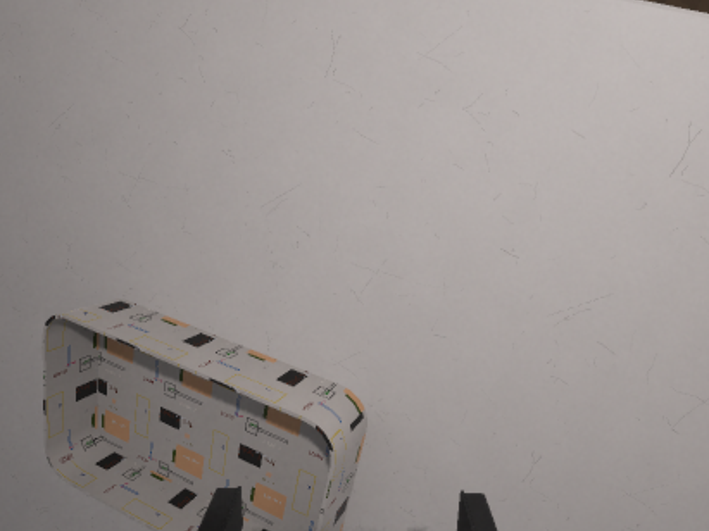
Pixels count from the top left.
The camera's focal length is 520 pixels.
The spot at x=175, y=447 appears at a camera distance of 0.345m.
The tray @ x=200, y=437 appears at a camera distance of 0.333m.
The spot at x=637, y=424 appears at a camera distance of 0.228m.
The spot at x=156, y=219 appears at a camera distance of 0.320m.
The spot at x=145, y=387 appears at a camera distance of 0.345m.
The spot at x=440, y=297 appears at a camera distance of 0.256m.
